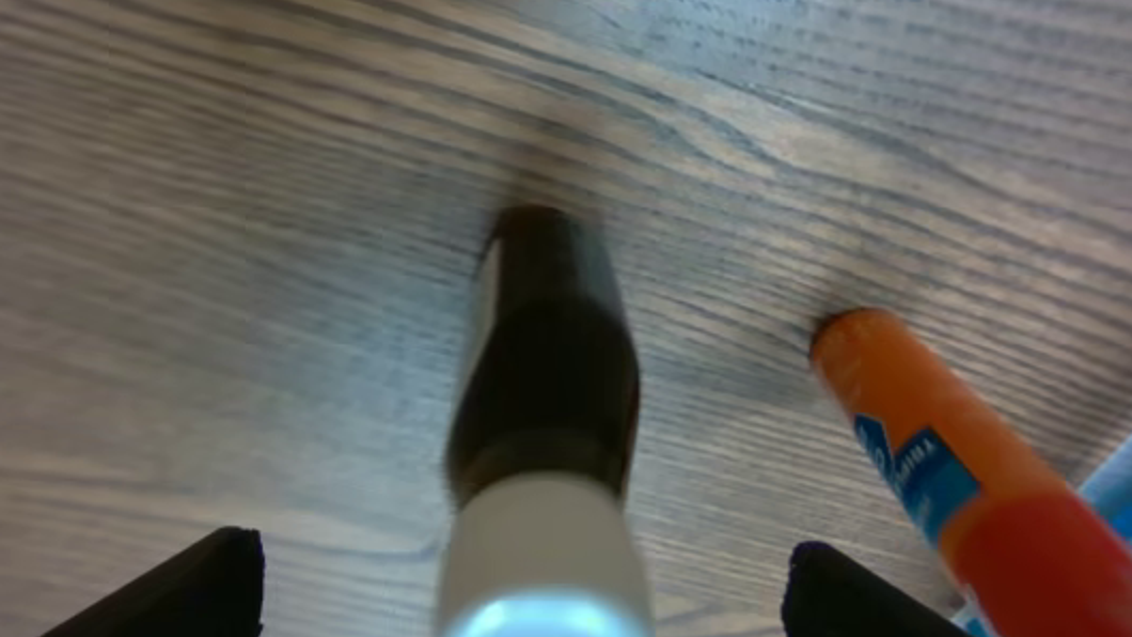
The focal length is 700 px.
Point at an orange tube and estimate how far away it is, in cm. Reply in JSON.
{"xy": [1090, 618], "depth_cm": 10.6}
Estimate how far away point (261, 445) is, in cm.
21.1
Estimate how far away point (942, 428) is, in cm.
14.4
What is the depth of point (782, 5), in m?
0.153
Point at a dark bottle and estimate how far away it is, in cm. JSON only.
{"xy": [545, 614], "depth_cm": 8.3}
